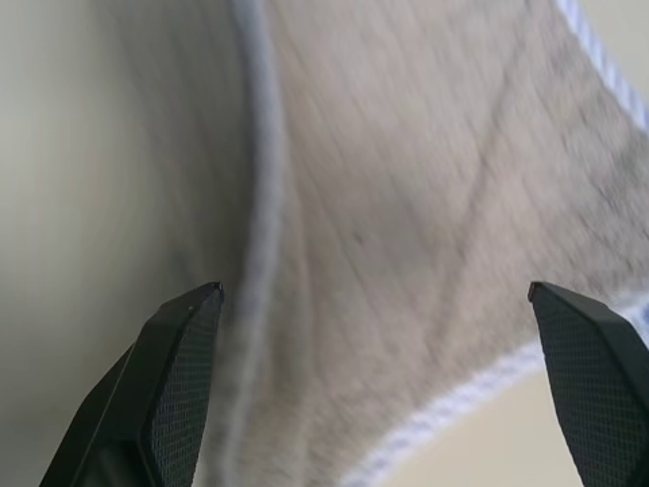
deeper object, the spot at pixel <61, 405> vs the spot at pixel <567, 480>: the spot at pixel <567, 480>
Euclidean the spot at pixel <393, 80>–the spot at pixel <199, 149>: 7.2 cm
true distance the spot at pixel <547, 107> to the spot at pixel <567, 480>: 14.5 cm
range to the spot at pixel <393, 80>: 19.1 cm
dist the spot at pixel <431, 250> to the spot at pixel <356, 385>: 5.6 cm
the spot at pixel <356, 385> depth from viewpoint: 18.6 cm
